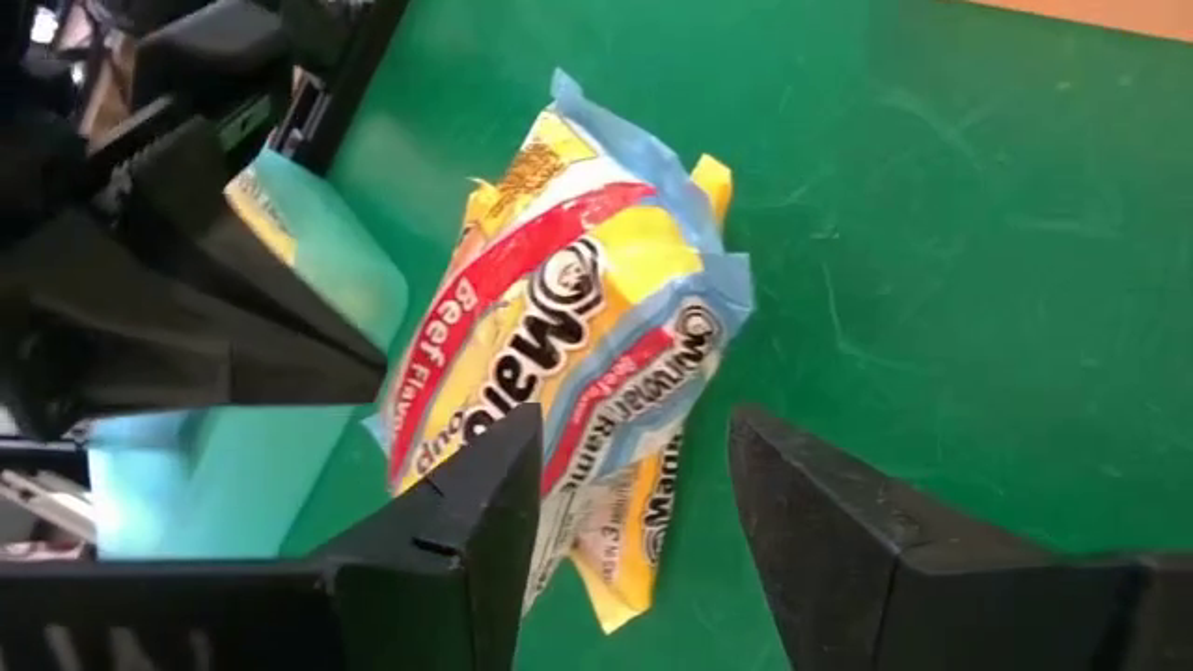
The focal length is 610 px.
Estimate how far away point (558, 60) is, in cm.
30.4
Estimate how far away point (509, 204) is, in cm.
17.4
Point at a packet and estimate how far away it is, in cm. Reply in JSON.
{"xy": [593, 299], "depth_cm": 14.9}
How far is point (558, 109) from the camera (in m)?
0.189
